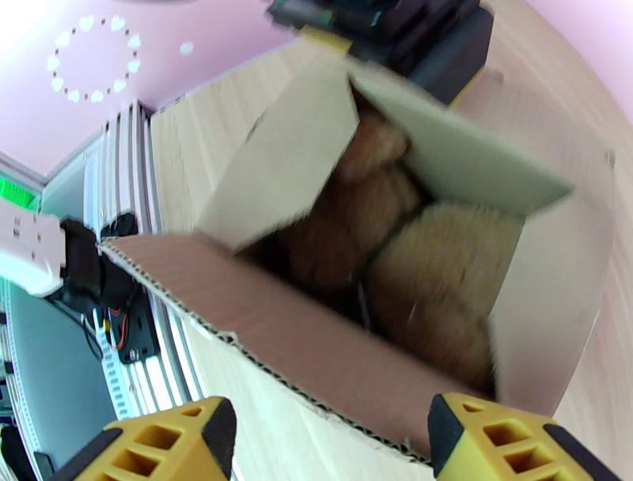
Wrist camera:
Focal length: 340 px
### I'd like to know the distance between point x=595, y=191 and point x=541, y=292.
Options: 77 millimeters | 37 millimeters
77 millimeters

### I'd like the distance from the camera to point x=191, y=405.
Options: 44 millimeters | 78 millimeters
78 millimeters

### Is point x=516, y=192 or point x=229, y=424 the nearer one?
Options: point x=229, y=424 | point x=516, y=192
point x=229, y=424

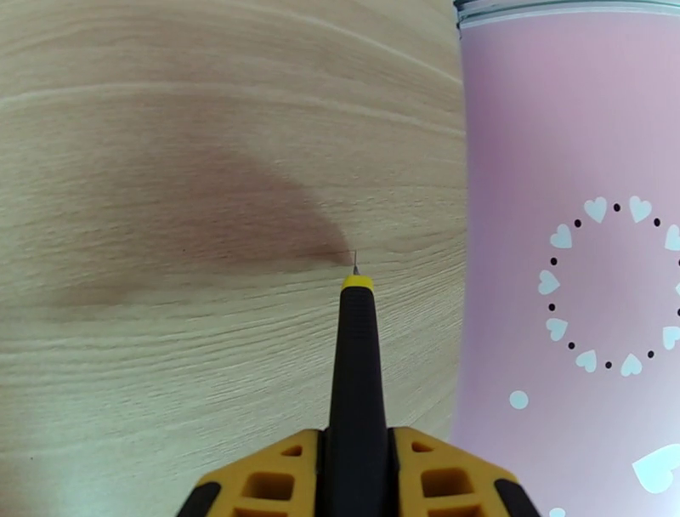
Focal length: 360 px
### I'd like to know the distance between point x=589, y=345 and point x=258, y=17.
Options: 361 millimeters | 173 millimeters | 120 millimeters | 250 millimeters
361 millimeters

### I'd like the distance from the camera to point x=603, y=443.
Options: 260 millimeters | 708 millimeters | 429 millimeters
260 millimeters

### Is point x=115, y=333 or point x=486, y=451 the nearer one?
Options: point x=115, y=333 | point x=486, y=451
point x=115, y=333

